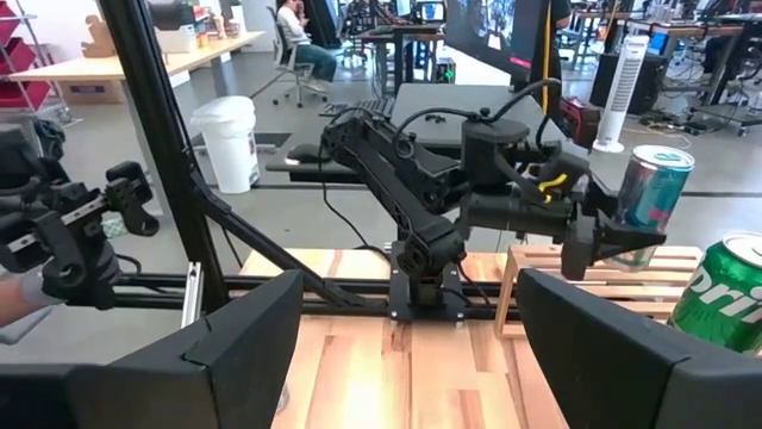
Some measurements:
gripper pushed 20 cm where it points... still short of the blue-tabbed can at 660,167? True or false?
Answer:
True.
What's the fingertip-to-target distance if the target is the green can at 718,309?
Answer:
The fingertips are 35.6 cm from the green can at 718,309.
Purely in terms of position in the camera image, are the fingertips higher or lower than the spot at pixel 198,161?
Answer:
The fingertips are lower in the camera image.
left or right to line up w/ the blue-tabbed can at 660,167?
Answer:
I'd say right.
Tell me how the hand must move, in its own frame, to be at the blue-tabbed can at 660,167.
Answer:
In the end effector's own frame, reaching the blue-tabbed can at 660,167 takes a move of 26.8 cm right, 3.1 cm down and 27.5 cm forward.
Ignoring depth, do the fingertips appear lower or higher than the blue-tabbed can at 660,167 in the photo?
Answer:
The fingertips are lower in the photo.
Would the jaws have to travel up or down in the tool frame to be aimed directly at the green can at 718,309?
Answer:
In the gripper's own frame, the vertical direction toward the green can at 718,309 is down.
